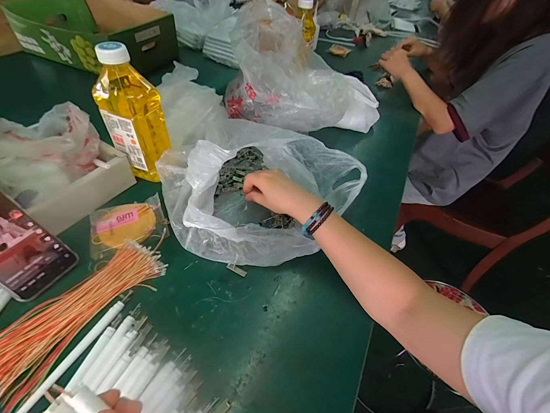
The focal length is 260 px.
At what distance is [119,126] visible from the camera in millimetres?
428

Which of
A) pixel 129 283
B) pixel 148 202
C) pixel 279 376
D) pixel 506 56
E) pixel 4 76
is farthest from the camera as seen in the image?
pixel 4 76

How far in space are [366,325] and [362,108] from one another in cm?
51.3

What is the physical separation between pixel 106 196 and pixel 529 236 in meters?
1.369

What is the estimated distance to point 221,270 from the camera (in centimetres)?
39.6

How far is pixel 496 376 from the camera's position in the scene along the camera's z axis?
223mm

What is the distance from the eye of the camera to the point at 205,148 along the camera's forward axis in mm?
413

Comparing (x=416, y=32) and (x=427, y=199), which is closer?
(x=427, y=199)

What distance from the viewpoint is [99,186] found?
0.438m

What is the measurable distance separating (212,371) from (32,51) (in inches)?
43.65

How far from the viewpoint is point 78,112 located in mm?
443

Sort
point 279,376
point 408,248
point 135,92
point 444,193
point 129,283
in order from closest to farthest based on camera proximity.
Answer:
point 279,376 → point 129,283 → point 135,92 → point 444,193 → point 408,248

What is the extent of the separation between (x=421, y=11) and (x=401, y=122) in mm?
2000

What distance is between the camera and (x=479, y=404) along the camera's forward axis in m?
0.243

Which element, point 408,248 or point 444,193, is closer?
point 444,193

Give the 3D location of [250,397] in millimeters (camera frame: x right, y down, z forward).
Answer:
(-28, 213, 294)

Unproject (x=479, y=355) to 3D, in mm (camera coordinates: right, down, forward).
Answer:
(184, 134, 237)

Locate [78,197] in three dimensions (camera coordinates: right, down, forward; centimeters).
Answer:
(-30.7, -1.4, 41.3)

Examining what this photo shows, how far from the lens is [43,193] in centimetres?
37.9

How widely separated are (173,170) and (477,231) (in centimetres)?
115.8

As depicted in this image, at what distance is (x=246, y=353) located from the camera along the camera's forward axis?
32.3 centimetres

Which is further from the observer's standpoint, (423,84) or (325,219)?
(423,84)

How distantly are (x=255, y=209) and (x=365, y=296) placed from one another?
0.761 ft
